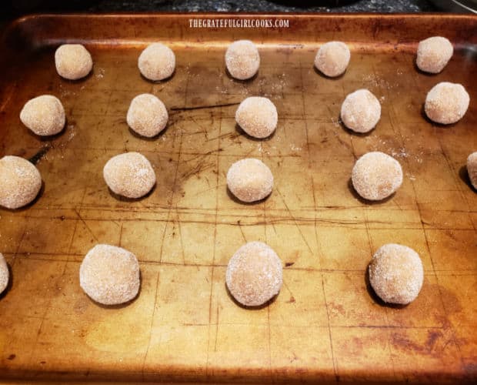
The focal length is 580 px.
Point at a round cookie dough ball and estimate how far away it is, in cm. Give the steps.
Pixel: (254, 274)
Opposite edges: (248, 306), (260, 242)
Span in the image = sqrt((260 - 248)^2 + (306 - 242)^2) = 65 px
Physical span: about 3.5 cm
Distance = focal length * physical span / span in the image = 580 * 3.5 / 65 = 31.2 cm
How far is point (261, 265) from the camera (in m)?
0.310
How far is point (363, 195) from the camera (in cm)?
34.8
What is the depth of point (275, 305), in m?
0.318
